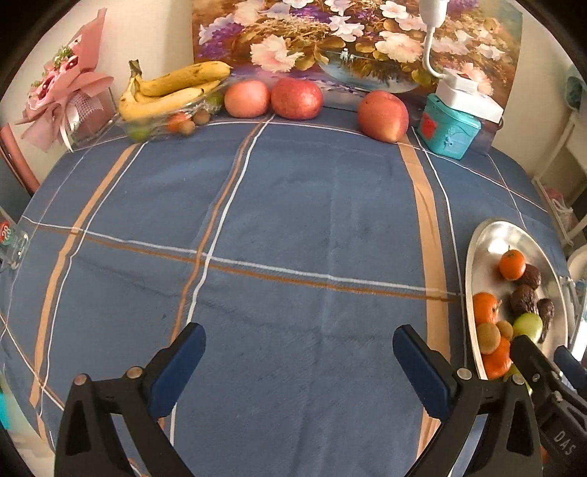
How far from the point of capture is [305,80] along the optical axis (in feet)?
0.845

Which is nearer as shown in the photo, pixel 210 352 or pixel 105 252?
pixel 210 352

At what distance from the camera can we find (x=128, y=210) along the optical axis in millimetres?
208

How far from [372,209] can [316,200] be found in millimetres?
57

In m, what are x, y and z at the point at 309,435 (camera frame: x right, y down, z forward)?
(0.009, 0.124, 0.121)

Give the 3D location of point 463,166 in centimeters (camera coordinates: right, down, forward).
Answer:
(26.9, -14.6, 26.8)

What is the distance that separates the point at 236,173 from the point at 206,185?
0.119 ft

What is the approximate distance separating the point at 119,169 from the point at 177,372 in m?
0.339

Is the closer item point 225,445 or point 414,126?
point 225,445

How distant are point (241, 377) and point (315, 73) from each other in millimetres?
415

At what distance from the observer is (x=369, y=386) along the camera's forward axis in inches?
5.46

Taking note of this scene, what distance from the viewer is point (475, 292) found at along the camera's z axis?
0.560 feet

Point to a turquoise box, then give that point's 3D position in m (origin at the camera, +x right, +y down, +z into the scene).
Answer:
[451, 130], at (0.225, -0.184, 0.231)

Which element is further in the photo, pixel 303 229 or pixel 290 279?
pixel 303 229

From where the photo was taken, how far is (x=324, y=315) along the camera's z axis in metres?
0.164

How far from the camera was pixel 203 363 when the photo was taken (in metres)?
0.143

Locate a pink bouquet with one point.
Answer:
[62, 92]

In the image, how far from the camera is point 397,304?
0.168 m

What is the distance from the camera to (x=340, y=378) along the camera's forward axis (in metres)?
0.142

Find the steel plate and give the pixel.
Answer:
(477,250)
